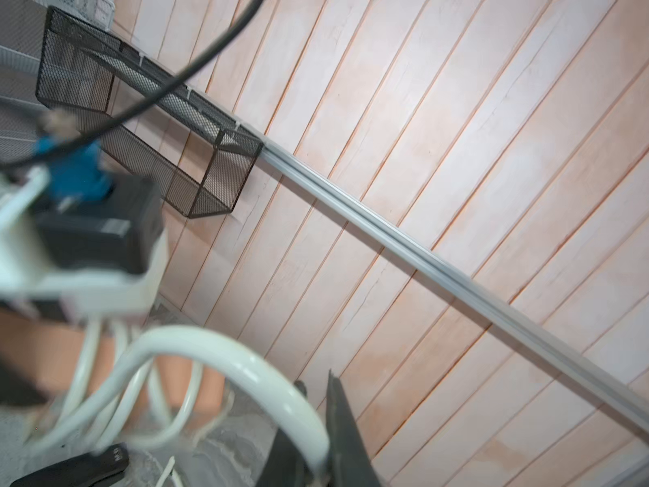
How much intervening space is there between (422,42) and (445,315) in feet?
1.34

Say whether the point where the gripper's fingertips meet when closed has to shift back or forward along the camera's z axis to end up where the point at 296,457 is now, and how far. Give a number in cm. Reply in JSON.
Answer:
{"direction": "back", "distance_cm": 3.3}

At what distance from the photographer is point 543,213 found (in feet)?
1.35

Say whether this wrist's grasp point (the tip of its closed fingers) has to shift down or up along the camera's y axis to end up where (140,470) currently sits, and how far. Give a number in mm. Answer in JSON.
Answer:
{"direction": "down", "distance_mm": 219}

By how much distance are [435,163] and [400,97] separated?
0.11 metres

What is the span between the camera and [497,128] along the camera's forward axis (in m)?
0.41

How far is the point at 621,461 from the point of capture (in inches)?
16.75

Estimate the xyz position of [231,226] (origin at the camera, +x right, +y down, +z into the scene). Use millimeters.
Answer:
(-187, -32, 542)

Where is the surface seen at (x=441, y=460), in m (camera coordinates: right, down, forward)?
(0.215, 0.369, 0.506)

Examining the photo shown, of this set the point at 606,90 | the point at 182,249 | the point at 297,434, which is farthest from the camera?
the point at 182,249

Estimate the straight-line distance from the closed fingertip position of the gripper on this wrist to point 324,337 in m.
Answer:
0.45

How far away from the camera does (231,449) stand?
0.42 metres

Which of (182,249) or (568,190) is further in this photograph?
(182,249)

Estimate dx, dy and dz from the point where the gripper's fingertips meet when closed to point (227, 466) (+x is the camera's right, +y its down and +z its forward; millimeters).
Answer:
(-140, 253, 301)

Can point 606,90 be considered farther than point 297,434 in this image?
Yes

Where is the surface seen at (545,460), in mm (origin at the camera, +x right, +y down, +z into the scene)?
(362, 331, 457)

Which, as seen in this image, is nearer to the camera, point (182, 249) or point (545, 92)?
point (545, 92)

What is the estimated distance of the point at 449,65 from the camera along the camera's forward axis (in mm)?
412

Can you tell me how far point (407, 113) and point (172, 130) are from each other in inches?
17.63

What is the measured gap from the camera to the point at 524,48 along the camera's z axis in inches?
15.18

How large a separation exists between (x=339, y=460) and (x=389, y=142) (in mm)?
451

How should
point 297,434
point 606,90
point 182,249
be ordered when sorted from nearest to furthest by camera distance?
1. point 297,434
2. point 606,90
3. point 182,249

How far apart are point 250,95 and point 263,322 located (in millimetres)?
409

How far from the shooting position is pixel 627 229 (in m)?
0.39

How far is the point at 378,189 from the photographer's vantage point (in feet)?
1.53

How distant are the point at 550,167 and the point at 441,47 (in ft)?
0.75

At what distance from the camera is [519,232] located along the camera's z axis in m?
0.42
